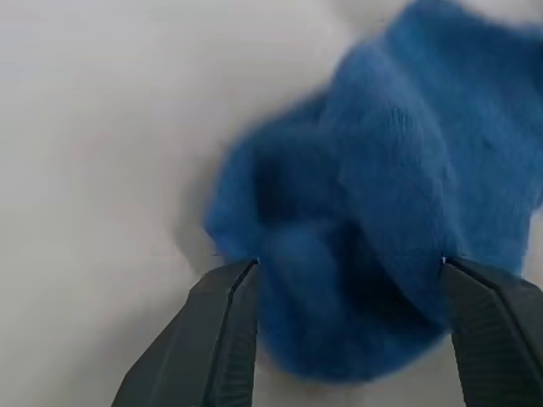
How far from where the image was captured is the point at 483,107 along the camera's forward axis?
0.17 meters

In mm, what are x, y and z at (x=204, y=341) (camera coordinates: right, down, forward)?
(-10, 20, 70)

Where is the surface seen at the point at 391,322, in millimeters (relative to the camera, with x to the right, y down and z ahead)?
(28, 28, 108)

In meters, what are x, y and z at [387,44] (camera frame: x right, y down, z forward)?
(0.043, -0.058, 0.178)

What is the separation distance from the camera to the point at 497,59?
17.6 cm

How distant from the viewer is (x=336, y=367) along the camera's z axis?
0.337ft

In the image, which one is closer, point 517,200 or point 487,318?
point 487,318

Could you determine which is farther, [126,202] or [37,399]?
[126,202]

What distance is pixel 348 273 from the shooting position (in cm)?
11.1

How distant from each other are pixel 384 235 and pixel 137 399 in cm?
6.3

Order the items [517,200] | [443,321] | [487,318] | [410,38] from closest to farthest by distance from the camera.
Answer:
1. [487,318]
2. [443,321]
3. [517,200]
4. [410,38]

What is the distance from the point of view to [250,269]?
0.330 ft

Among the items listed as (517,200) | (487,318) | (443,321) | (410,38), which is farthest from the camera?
(410,38)

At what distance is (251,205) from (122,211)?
31mm

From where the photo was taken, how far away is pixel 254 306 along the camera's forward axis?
3.92 inches

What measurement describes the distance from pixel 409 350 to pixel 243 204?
54 mm

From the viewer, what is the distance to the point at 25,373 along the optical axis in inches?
3.58

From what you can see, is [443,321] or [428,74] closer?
[443,321]

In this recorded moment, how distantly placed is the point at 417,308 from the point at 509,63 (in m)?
0.12

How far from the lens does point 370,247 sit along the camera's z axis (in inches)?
4.42

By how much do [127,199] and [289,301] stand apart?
0.05 metres

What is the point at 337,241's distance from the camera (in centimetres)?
11.3

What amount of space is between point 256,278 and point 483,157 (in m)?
0.09
